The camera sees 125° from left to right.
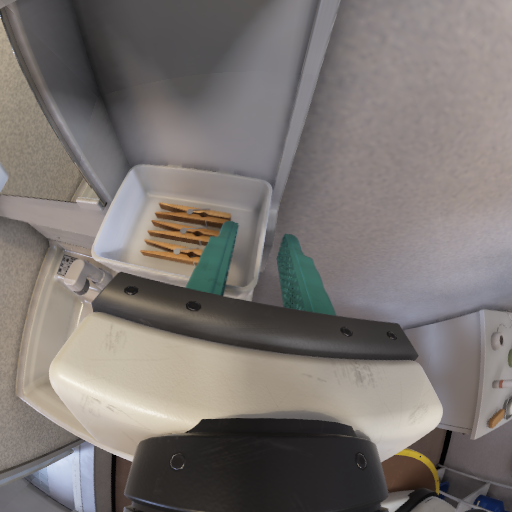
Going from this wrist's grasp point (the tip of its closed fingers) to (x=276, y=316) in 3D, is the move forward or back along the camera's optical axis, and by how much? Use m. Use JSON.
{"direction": "back", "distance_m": 0.113}

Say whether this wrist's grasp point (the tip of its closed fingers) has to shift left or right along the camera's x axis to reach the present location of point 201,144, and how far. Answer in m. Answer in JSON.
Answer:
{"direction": "left", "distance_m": 0.046}

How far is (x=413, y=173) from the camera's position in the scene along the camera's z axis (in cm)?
17.9

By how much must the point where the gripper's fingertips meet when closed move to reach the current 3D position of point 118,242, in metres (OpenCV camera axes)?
(-0.128, -0.001, 0.005)

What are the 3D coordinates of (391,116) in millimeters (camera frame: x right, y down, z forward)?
(103, -106, 135)

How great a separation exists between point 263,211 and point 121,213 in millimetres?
128

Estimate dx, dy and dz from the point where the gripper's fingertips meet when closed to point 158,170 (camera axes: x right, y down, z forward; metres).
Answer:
(-0.092, -0.067, 0.009)

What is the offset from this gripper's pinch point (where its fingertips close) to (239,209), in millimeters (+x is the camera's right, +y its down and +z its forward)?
(-18, -34, 39)

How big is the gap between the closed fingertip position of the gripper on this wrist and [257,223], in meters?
0.036

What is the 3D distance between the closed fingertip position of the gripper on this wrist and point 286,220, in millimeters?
126

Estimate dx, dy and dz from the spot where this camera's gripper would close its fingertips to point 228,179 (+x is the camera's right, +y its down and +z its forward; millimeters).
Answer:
(-26, -55, 10)

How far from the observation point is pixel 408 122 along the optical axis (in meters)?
0.134

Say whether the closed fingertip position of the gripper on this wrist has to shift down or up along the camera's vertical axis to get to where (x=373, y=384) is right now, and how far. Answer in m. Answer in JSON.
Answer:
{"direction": "down", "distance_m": 0.046}

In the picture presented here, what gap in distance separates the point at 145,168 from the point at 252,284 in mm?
147

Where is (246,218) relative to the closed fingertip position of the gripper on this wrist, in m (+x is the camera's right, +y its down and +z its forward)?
(-0.011, -0.024, 0.036)

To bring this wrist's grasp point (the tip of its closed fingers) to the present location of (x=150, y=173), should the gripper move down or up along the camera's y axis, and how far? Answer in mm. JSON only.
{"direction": "up", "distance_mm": 67}

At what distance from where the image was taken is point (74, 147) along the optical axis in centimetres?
12.2

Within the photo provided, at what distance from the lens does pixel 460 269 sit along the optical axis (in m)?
0.326

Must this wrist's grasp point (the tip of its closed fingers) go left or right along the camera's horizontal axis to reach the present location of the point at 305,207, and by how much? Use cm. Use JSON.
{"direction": "right", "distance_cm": 5.6}

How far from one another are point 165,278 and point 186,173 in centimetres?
9.6
